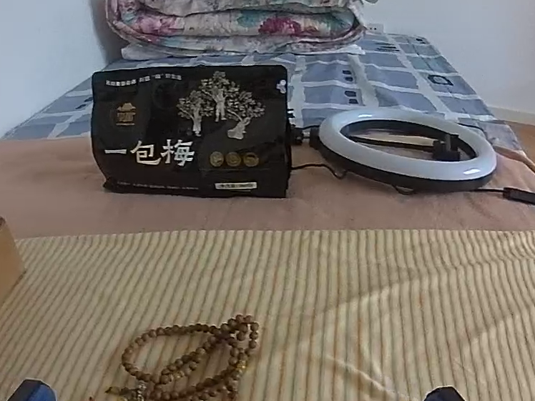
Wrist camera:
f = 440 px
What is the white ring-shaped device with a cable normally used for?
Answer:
Providing lighting for photos or videos
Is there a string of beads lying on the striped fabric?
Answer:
Yes, a string of brown beads lies on the striped fabric.
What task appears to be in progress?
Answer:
The gripper appears to be positioned to pick up or arrange items laid out on a bed.
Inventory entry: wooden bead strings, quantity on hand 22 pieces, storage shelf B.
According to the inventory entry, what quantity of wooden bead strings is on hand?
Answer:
22 pieces
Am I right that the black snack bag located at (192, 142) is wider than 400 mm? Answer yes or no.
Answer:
no
